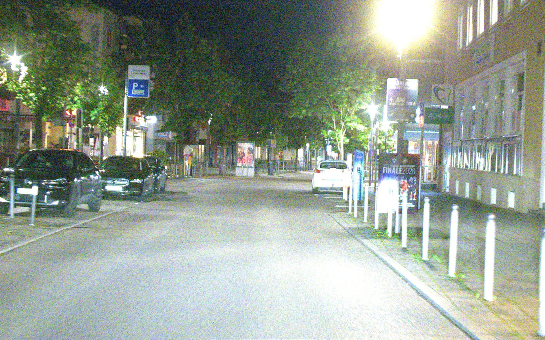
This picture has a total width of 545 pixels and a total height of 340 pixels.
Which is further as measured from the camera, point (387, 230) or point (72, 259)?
point (387, 230)

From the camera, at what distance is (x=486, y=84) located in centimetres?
3521

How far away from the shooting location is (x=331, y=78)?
187ft

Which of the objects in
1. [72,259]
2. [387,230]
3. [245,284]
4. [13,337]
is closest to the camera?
[13,337]

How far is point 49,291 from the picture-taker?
1051 centimetres

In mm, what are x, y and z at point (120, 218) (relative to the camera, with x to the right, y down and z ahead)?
(-3558, 1211, 22997)

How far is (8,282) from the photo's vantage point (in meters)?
11.1

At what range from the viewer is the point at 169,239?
17.6m

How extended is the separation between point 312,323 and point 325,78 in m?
48.5

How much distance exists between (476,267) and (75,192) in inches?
426

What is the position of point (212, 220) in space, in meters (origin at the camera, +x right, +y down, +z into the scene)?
(-1.38, 1.27, 22.95)

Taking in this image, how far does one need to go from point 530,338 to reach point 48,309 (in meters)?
4.44

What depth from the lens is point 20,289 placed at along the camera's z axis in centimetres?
1067

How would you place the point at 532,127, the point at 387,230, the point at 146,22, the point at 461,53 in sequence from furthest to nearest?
the point at 146,22
the point at 461,53
the point at 532,127
the point at 387,230

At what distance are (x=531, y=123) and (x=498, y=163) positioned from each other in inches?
163

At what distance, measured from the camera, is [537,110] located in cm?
2597

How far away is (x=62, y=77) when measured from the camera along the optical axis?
28536 millimetres

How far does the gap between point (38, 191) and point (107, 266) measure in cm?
873

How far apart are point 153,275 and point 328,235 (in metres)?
7.83

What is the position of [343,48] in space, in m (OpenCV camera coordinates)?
(4.37, -7.03, 57.91)

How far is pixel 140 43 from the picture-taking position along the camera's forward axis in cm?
5717

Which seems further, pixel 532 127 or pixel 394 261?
pixel 532 127

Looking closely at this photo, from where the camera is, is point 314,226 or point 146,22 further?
point 146,22
